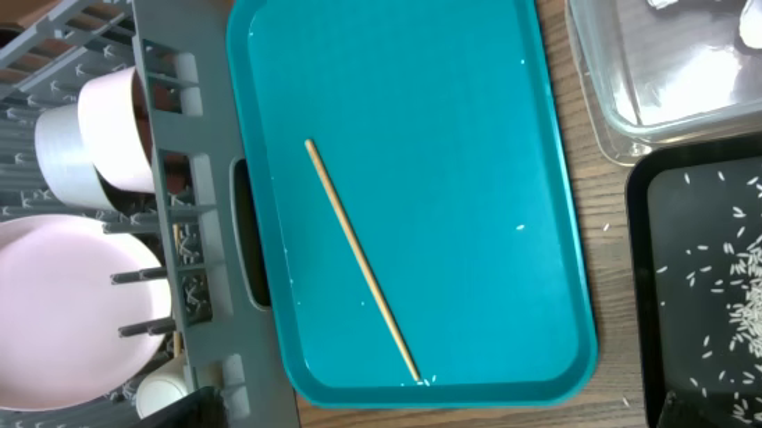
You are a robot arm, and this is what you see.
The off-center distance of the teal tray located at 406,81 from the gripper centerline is 0.031 metres left.
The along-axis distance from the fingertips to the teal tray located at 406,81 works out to 0.321 metres.
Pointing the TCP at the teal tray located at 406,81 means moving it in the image up.
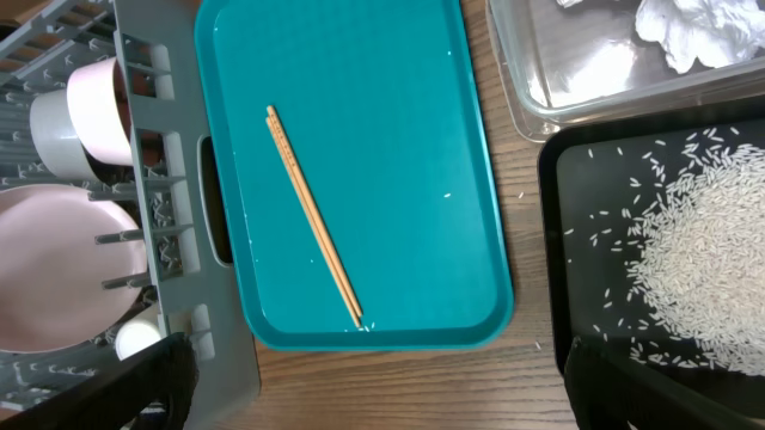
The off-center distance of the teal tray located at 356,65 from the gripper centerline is 0.024 metres left.
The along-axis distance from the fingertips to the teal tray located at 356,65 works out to 0.319 metres.
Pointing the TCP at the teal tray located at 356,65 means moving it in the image up.
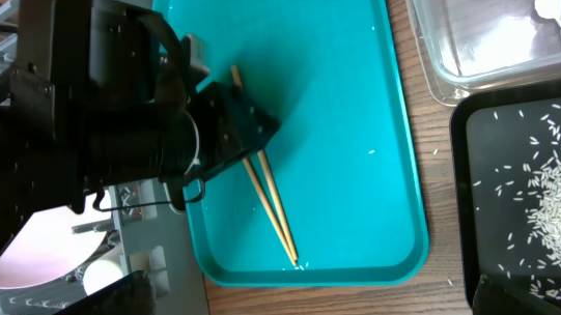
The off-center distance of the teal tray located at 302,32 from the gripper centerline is 0.013 metres left.
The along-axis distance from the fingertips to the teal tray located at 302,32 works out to 0.316 metres.
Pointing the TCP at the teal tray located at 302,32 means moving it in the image up.
